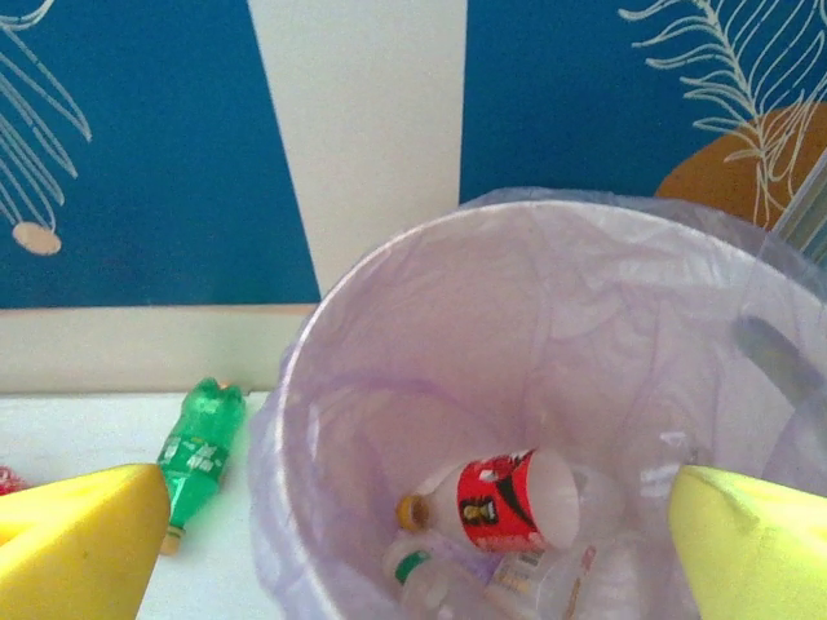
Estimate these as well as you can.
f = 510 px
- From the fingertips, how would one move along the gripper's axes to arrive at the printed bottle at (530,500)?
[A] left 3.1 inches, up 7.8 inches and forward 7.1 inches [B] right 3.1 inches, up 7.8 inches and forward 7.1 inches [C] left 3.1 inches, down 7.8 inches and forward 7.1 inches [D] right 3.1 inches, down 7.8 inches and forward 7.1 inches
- [D]
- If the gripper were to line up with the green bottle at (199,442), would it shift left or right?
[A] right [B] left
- [B]
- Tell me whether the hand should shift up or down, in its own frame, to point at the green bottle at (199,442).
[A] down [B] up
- [A]
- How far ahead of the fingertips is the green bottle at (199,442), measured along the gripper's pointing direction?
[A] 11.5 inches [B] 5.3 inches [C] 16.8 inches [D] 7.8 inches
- [A]
